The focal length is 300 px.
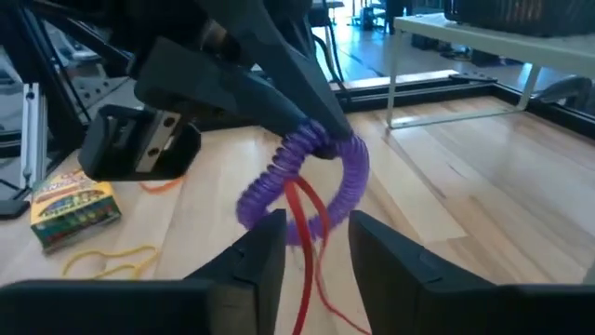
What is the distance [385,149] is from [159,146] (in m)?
0.315

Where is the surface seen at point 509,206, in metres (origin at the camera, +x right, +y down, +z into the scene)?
(0.210, 0.036, 0.290)

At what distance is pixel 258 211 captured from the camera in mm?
103

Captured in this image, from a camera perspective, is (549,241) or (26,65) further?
(26,65)

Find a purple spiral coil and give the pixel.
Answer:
(307,172)

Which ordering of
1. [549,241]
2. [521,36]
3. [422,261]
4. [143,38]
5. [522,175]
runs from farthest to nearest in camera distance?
1. [522,175]
2. [549,241]
3. [521,36]
4. [143,38]
5. [422,261]

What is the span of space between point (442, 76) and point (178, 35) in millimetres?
594

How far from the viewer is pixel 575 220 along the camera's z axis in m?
0.268

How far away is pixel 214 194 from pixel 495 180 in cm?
31.4

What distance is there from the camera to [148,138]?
0.152 meters

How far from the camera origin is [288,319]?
0.209m

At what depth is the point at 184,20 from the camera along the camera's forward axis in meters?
0.126

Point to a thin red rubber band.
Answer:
(299, 223)

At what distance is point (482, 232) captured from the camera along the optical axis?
0.264 m

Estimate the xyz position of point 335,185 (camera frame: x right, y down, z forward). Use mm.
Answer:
(46, 19, 342)

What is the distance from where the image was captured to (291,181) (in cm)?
9.9

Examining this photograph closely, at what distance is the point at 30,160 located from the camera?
0.402 m

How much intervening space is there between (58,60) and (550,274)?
2.052 ft

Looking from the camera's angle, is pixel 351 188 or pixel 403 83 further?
pixel 403 83
